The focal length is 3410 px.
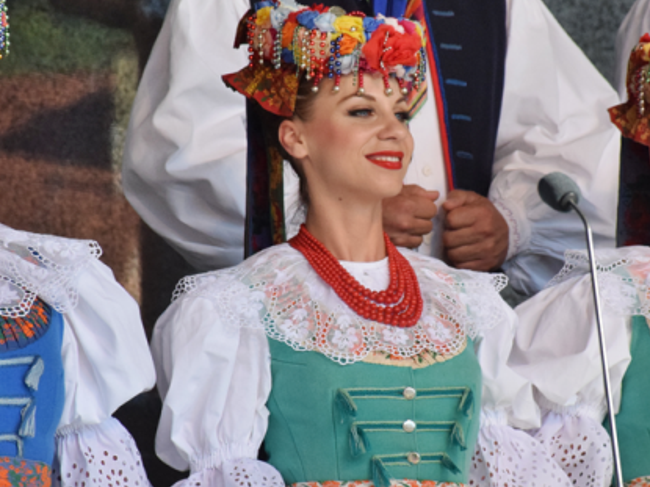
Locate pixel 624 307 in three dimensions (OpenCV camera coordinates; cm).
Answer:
(59, 13, 673)

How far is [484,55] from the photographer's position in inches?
311

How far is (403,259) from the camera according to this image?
6.62m

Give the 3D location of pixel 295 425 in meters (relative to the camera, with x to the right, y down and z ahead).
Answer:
(-0.05, 0.32, 6.07)

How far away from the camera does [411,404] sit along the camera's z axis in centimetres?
612

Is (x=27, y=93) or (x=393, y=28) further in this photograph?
(x=27, y=93)

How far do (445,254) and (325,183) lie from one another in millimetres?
917

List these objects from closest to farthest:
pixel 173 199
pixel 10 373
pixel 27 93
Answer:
1. pixel 10 373
2. pixel 173 199
3. pixel 27 93

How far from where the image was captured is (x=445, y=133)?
7.71 m

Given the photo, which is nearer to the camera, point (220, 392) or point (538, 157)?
point (220, 392)

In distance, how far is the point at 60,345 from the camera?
592 centimetres

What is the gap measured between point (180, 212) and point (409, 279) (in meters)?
1.01

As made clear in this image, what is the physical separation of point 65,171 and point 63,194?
0.07 m

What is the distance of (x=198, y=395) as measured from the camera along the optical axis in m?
6.01

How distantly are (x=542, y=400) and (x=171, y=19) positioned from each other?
58.1 inches

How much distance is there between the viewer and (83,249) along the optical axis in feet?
20.1

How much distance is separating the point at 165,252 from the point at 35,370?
365 cm

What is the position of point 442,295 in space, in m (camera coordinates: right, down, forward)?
(0.22, 0.10, 6.51)

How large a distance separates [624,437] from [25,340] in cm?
144

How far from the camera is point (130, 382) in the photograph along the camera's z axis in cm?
600

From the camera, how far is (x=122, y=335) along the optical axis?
603 cm

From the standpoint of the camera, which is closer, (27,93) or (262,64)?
(262,64)

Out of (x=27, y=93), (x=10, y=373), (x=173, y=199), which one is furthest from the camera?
(x=27, y=93)
